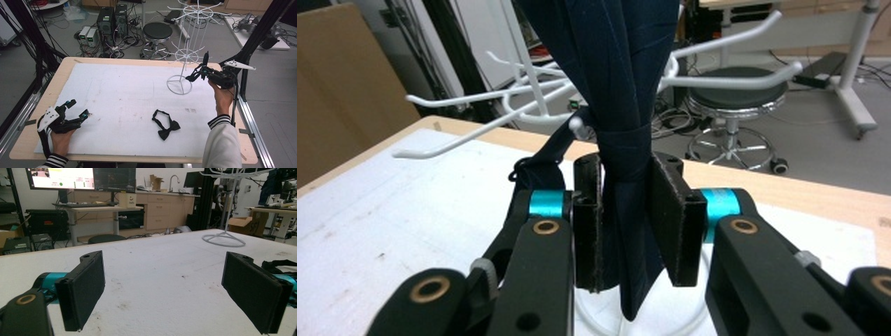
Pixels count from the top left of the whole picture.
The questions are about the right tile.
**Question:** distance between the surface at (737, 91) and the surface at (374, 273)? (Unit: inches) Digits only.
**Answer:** 42.8

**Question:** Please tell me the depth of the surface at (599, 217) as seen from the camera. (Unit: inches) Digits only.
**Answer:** 3.2

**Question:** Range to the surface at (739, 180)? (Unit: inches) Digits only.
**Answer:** 15.4

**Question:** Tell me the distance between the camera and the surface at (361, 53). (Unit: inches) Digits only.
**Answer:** 64.6

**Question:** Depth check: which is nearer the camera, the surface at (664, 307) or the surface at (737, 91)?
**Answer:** surface at (664, 307)

